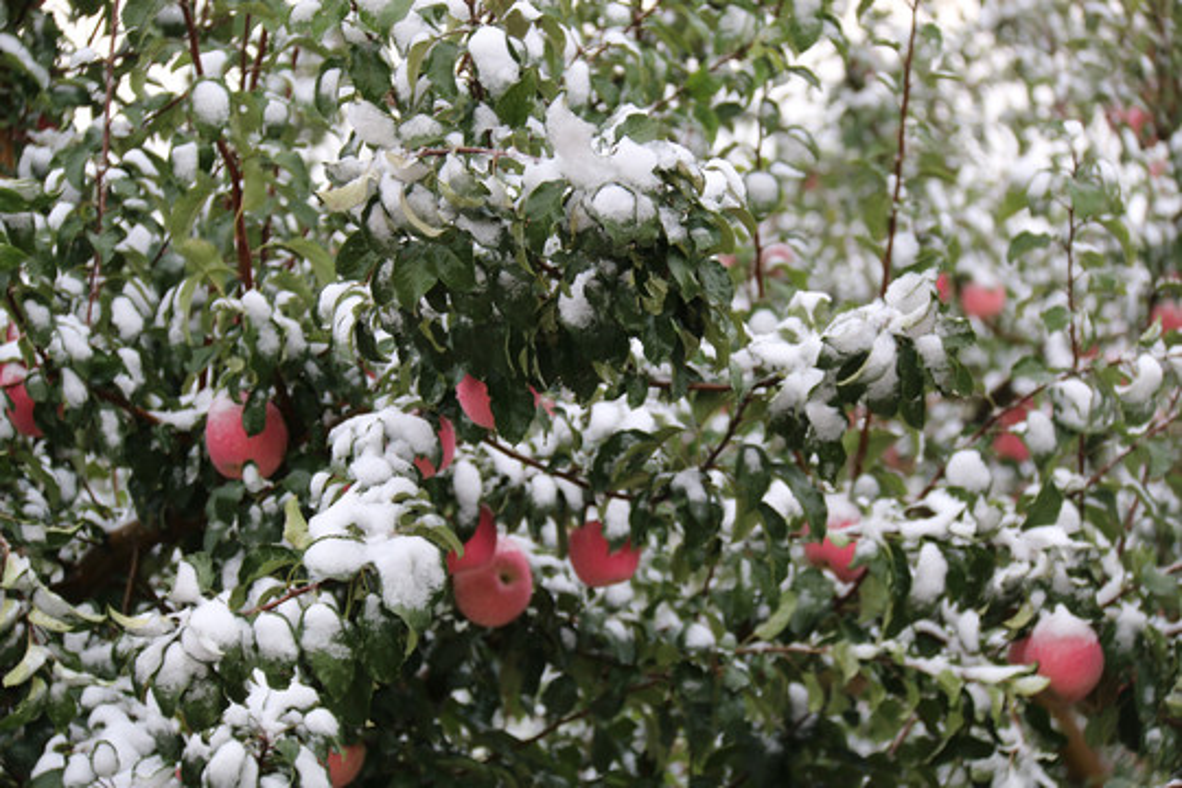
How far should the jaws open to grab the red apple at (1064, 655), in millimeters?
86

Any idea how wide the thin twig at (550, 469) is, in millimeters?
7

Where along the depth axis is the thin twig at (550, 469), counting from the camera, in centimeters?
182.4

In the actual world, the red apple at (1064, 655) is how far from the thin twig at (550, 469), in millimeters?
522

